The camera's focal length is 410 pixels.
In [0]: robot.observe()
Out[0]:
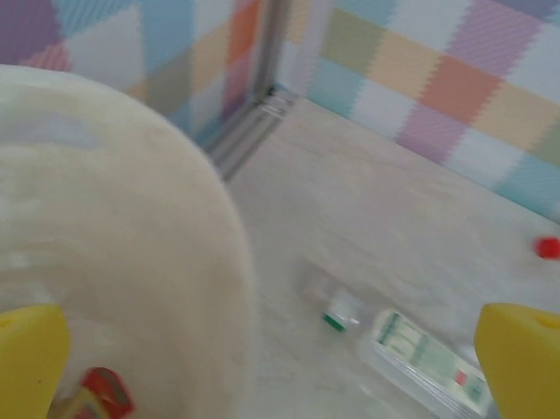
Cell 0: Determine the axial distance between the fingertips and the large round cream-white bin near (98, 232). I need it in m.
0.197 m

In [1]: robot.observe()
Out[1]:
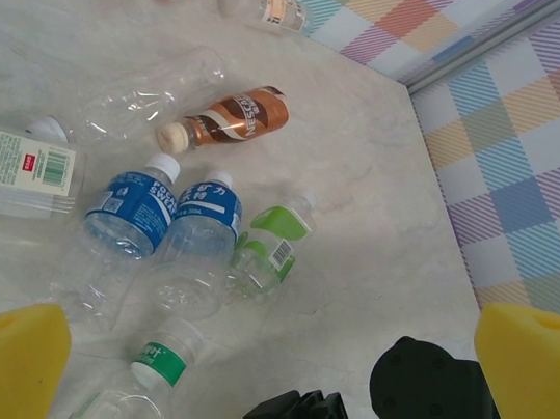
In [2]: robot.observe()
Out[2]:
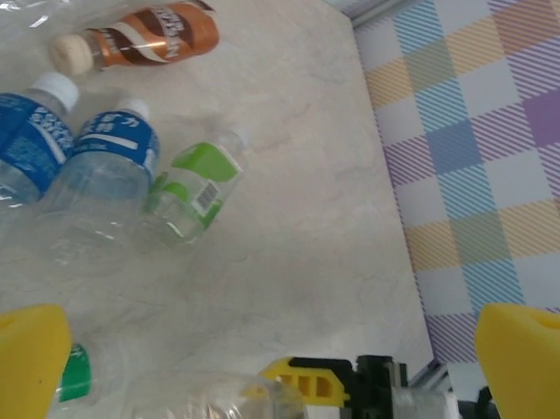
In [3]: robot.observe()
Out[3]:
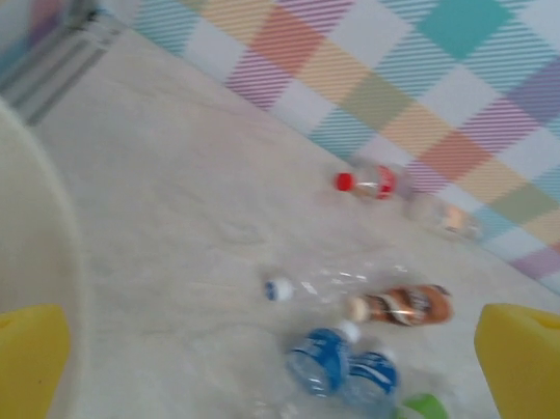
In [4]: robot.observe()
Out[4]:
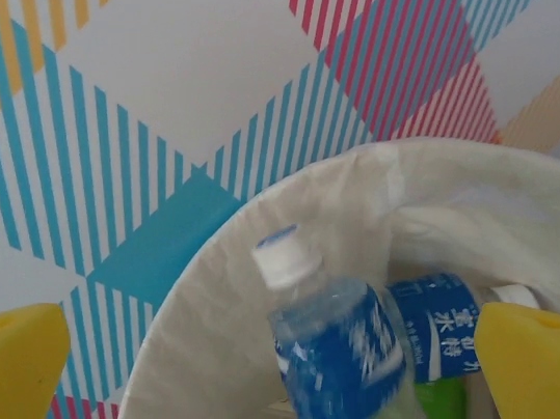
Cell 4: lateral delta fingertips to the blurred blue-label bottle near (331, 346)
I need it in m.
0.027 m right

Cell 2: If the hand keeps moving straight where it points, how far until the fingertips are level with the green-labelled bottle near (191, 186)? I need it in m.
0.239 m

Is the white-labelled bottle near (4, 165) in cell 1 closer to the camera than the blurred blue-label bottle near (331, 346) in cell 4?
nope

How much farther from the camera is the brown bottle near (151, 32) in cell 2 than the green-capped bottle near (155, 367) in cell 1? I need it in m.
0.069 m

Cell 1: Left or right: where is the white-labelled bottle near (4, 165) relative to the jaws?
left

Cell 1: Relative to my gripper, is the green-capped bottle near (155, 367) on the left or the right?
left

